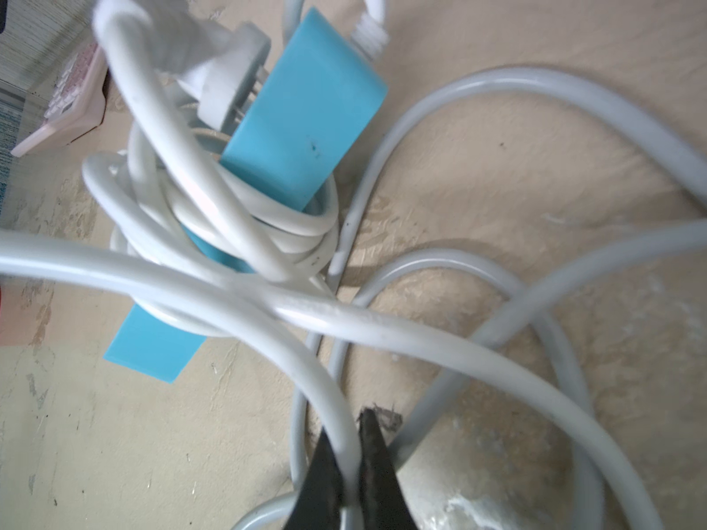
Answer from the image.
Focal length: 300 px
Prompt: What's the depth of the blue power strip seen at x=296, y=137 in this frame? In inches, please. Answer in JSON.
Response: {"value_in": 3.9}

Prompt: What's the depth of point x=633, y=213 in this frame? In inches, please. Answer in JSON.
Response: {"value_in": 3.7}

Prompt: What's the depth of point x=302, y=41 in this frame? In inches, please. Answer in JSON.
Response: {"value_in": 3.5}

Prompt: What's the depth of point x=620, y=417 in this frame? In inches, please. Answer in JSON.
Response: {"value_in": 3.5}

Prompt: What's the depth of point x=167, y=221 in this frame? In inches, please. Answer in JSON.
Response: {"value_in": 3.4}

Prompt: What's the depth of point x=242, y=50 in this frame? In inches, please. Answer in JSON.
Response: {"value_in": 3.7}

